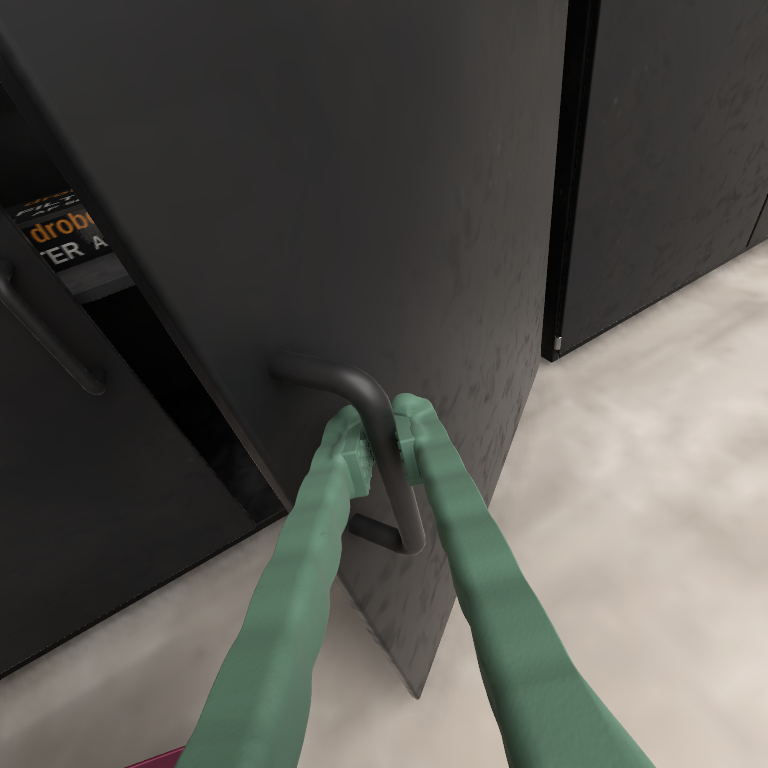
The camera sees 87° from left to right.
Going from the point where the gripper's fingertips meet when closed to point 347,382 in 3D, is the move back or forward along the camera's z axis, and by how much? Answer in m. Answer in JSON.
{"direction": "back", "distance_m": 0.039}

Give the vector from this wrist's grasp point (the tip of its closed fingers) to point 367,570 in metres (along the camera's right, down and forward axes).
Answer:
(-0.010, 0.102, 0.088)

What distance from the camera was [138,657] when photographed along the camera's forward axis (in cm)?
57.0

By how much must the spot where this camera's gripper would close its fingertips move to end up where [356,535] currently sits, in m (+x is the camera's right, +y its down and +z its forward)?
(-0.015, 0.066, 0.054)

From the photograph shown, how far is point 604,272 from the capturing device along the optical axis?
0.744 meters

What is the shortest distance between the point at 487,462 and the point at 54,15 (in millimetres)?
526

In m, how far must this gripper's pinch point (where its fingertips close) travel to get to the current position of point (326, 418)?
0.031

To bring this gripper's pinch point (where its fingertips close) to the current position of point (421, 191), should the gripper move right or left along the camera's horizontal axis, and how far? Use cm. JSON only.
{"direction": "right", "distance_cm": 2.2}

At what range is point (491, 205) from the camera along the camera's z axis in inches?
13.55

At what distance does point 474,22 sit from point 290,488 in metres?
0.295

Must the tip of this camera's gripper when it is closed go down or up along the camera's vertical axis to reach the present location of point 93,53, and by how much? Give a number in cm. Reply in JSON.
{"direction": "up", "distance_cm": 9.0}

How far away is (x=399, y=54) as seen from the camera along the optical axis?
18.5cm

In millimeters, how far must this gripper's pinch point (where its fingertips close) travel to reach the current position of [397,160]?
134

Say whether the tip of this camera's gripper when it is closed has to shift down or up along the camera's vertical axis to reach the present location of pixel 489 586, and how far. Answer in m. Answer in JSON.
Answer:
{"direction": "down", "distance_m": 0.017}

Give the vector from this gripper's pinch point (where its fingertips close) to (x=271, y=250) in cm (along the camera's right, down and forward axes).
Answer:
(-3.9, -6.6, -3.3)

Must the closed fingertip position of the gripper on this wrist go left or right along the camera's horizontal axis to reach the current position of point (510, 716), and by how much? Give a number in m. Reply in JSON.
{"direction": "right", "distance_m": 0.017}

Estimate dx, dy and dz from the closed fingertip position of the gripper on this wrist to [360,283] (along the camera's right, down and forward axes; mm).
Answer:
(-11, -67, 19)

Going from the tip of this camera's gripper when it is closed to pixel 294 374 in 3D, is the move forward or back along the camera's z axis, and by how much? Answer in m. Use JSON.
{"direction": "back", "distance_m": 0.030}

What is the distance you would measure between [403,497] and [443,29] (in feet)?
0.803

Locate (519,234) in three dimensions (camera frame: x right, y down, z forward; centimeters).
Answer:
(15.3, -16.8, 45.1)
